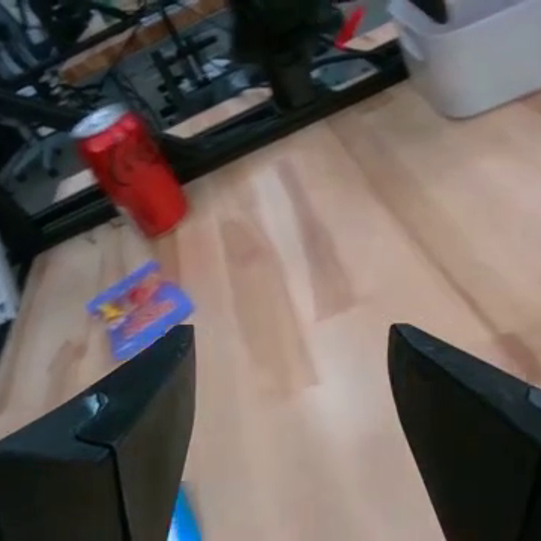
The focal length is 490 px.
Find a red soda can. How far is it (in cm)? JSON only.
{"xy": [136, 179], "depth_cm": 44.6}
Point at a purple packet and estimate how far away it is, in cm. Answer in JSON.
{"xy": [143, 305], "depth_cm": 41.2}
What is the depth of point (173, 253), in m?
0.462
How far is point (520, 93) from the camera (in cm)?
41.4
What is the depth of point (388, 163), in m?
0.429
